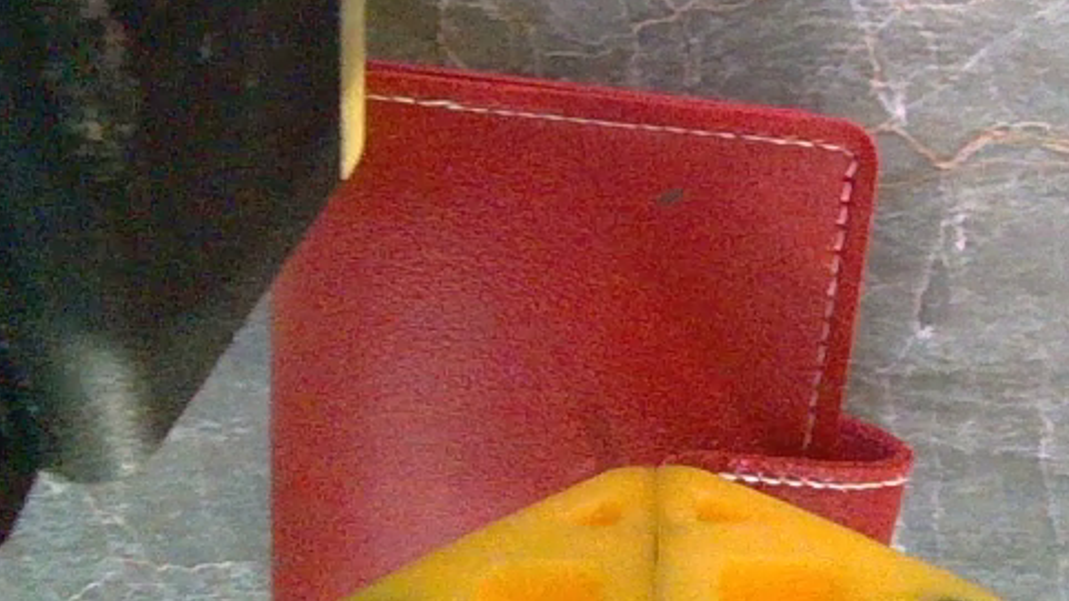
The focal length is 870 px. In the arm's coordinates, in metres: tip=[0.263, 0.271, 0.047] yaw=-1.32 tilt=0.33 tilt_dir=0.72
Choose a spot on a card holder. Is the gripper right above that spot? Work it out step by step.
Card holder: at (582, 302)
Where the gripper would land: (680, 434)
Gap right in the image ≈ -0.012 m
Gap up in the image ≈ 0.017 m
Image right, in the arm's axes = (cos(yaw), sin(yaw)) = (cos(-1.32), sin(-1.32)) = (0.248, -0.969)
Image up, in the arm's axes = (-sin(yaw), cos(yaw)) = (0.969, 0.248)
Move = gap right × image right + gap up × image up = -0.012 × (0.248, -0.969) + 0.017 × (0.969, 0.248) = (0.013, 0.016) m
Target = tip + move = (0.263, 0.271) + (0.013, 0.016) = (0.276, 0.287) m
Distance to move = √(0.013² + 0.016²) = 0.021 m
Lined up (within 0.02 m)? 0.021 ≥ 0.02, so no
